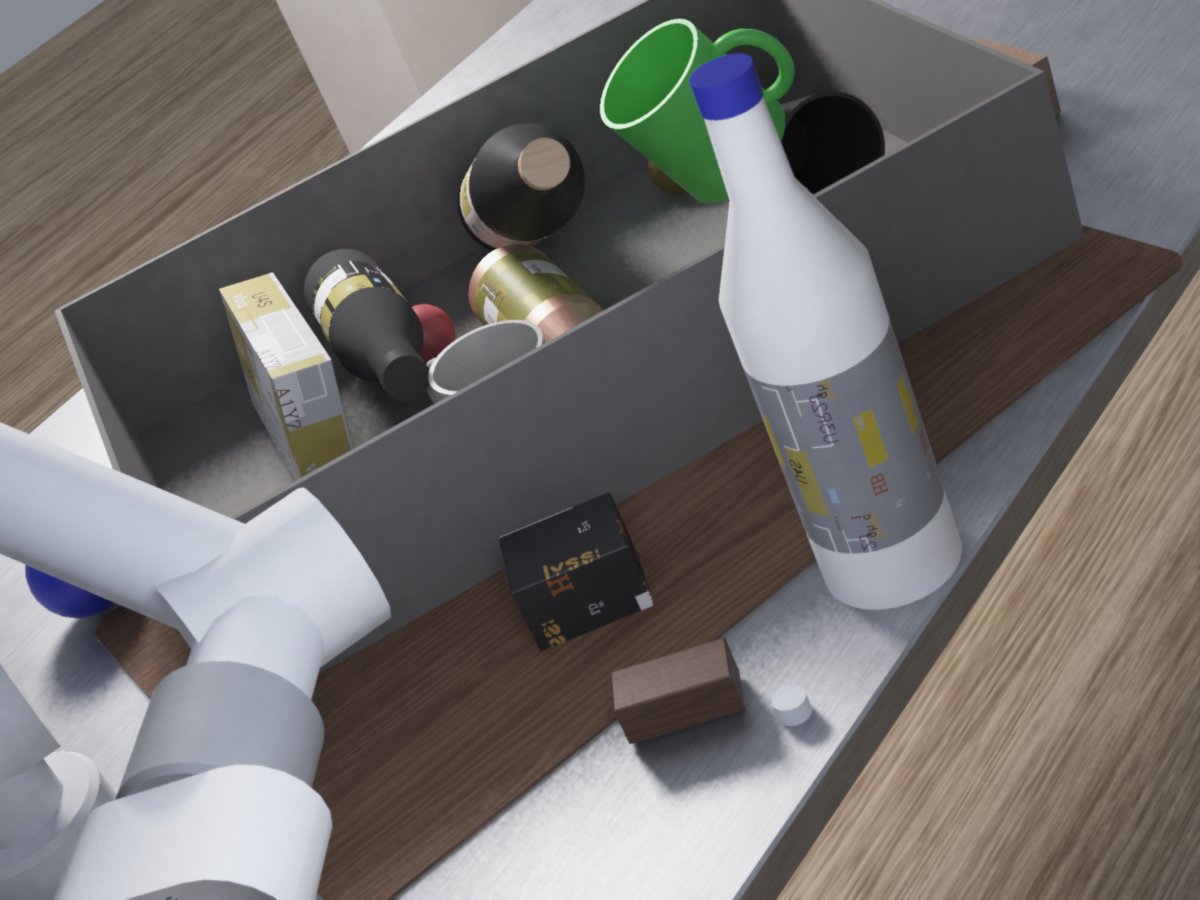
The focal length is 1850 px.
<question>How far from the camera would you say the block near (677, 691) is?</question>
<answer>93 cm</answer>
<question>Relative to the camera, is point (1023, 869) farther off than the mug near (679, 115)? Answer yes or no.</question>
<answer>Yes</answer>
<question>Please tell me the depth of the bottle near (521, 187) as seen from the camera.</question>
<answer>116 cm</answer>
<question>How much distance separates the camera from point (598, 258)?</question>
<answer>138 cm</answer>
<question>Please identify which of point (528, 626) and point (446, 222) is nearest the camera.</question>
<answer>Point (528, 626)</answer>
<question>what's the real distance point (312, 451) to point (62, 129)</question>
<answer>419 cm</answer>
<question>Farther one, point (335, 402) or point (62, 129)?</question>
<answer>Point (62, 129)</answer>
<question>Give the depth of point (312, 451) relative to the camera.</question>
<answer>122 cm</answer>
